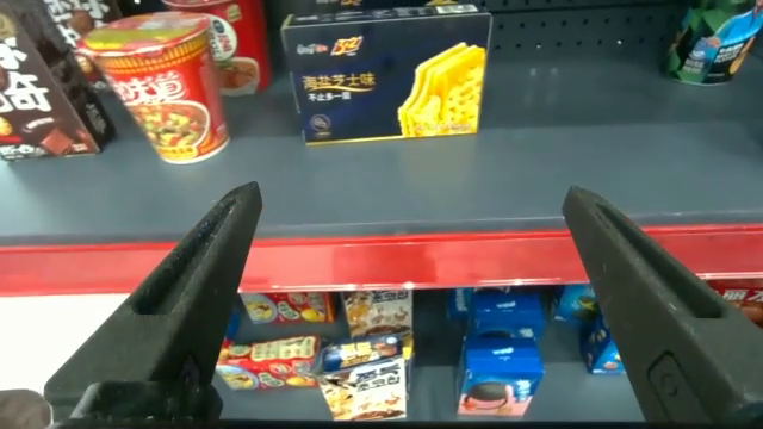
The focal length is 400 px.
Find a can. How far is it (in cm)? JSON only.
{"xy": [149, 53], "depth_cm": 25.5}
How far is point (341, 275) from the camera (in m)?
0.266
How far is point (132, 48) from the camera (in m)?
0.252
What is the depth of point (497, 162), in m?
0.315
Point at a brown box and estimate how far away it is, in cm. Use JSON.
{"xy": [56, 124], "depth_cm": 31.3}
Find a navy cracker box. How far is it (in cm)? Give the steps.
Location: (388, 81)
Opposite edges: (292, 81), (484, 67)
Size in the image = sqrt((484 - 292)**2 + (81 - 67)**2) = 193 px
Real size ~ 14.8 cm
Depth = focal length * real size / size in the image = 400 * 14.8 / 193 = 30.7 cm
